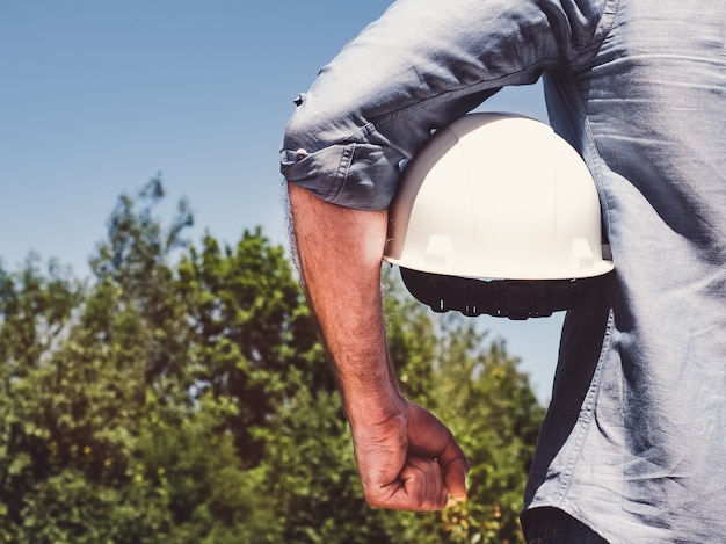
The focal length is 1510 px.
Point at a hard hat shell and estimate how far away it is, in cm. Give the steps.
Pixel: (498, 205)
Opposite edges: (396, 196), (600, 212)
Apparent size = √((600 - 396)² + (212 - 196)²) = 205 px
Physical size ≈ 20.5 cm
Depth = focal length · physical size / apparent size = 1510 · 20.5 / 205 = 151.0 cm
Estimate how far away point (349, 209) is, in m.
1.505
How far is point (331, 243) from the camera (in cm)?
152.0
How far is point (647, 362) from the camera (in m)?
1.446
